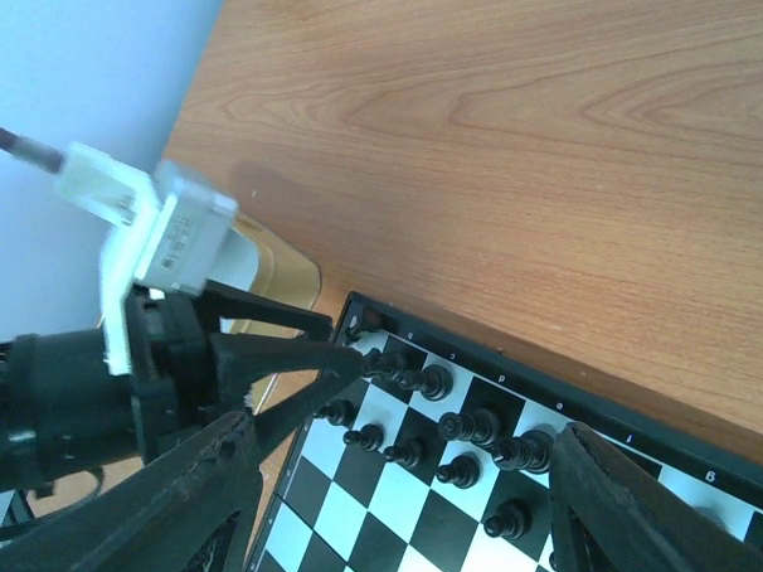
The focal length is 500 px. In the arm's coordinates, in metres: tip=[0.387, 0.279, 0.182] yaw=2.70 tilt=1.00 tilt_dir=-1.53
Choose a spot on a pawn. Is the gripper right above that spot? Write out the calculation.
Pawn: at (508, 523)
Going straight down, the gripper lands at: (628, 444)
Error right in the picture ≈ -0.052 m
Error up in the picture ≈ -0.033 m
Picture right, in the arm's axes = (cos(yaw), sin(yaw)) = (cos(2.70), sin(2.70)) = (-0.904, 0.427)
Picture up, in the arm's axes = (-sin(yaw), cos(yaw)) = (-0.427, -0.904)
Move = error right × picture right + error up × picture up = -0.052 × (-0.904, 0.427) + (-0.033) × (-0.427, -0.904) = (0.061, 0.008) m
New position = tip + move = (0.387, 0.279) + (0.061, 0.008) = (0.448, 0.287) m
Length of the move = √(0.061² + 0.008²) = 0.062 m
Lined up (within 0.02 m)? 0.062 ≥ 0.02, so no
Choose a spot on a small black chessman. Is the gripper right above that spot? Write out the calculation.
Small black chessman: at (462, 480)
Going straight down, the gripper lands at: (628, 444)
Error right in the picture ≈ -0.073 m
Error up in the picture ≈ -0.016 m
Picture right, in the arm's axes = (cos(yaw), sin(yaw)) = (cos(2.70), sin(2.70)) = (-0.904, 0.427)
Picture up, in the arm's axes = (-sin(yaw), cos(yaw)) = (-0.427, -0.904)
Move = error right × picture right + error up × picture up = -0.073 × (-0.904, 0.427) + (-0.016) × (-0.427, -0.904) = (0.073, -0.017) m
New position = tip + move = (0.387, 0.279) + (0.073, -0.017) = (0.460, 0.262) m
Length of the move = √(0.073² + (-0.017)²) = 0.075 m
Lined up (within 0.02 m)? 0.075 ≥ 0.02, so no
